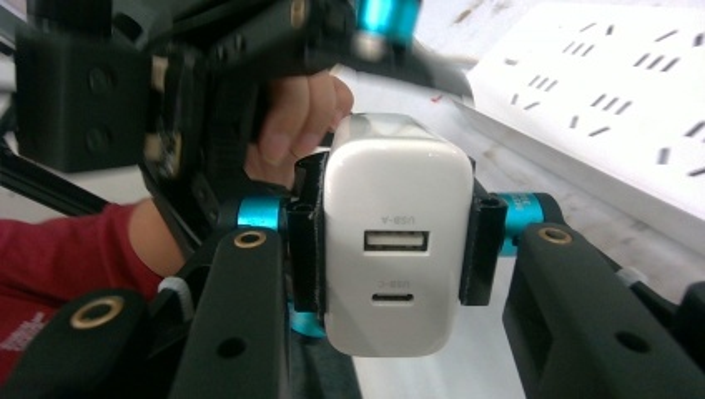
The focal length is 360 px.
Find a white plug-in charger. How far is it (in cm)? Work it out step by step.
Position in the image: (398, 185)
Edges: (325, 232), (464, 240)
Apparent size = √((464 − 325)² + (240 − 232)²) = 139 px
Actual size ≈ 3.3 cm
Depth = focal length × actual size / apparent size = 360 × 3.3 / 139 = 8.5 cm
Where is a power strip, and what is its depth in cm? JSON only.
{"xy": [589, 78], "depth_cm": 17.9}
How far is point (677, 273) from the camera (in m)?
0.138
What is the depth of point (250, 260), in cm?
7.0
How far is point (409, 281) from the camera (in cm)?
8.9
